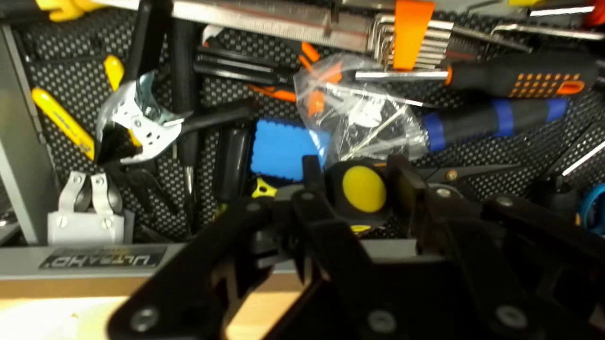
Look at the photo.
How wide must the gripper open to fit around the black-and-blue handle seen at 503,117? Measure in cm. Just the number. 3.1
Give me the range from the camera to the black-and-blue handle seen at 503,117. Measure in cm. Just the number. 27.8
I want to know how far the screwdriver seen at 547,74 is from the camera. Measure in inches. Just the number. 10.2
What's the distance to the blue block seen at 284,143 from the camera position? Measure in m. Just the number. 0.297
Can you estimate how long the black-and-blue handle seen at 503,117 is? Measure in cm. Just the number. 11.4
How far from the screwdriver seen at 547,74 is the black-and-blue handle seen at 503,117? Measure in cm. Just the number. 4.1
